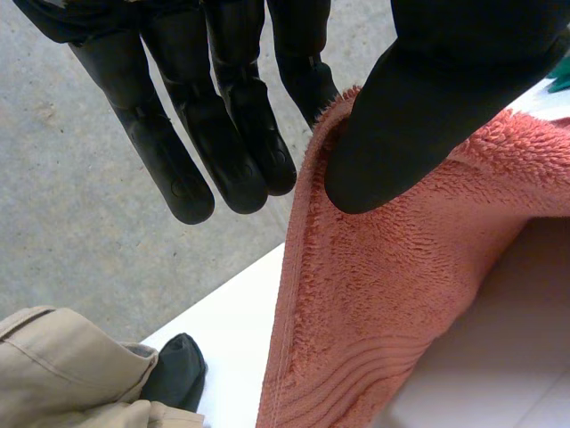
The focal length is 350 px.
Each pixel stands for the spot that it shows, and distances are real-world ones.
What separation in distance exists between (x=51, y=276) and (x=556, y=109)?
86.2cm

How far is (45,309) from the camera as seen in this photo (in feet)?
0.818

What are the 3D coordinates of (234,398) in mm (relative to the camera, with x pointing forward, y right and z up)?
(325, -48, -169)

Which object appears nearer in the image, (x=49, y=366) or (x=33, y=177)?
(x=49, y=366)

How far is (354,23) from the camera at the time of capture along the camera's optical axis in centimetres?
74.2

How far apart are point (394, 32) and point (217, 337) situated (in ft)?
2.402

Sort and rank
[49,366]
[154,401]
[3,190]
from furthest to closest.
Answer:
[3,190], [154,401], [49,366]

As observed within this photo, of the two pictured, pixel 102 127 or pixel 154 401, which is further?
pixel 102 127

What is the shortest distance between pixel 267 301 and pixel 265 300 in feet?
0.035

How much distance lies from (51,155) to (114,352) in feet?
1.464

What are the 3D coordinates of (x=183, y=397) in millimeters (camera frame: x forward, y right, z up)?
(326, -96, -169)

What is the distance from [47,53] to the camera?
1.841 ft

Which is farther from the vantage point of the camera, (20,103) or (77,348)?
(20,103)

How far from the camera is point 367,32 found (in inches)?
29.66

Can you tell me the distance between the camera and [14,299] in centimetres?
56.4

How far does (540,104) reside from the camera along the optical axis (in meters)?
0.610

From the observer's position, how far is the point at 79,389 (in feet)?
0.848

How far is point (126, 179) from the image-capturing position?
2.002 feet

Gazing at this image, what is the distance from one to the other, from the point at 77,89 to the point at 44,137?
0.315 ft

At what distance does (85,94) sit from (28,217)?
22.3 centimetres

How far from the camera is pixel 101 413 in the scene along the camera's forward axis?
261 mm

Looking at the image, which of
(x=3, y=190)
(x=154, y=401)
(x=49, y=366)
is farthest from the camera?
(x=3, y=190)

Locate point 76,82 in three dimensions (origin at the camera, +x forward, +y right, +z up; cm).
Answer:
(57.7, -34.9, 22.4)
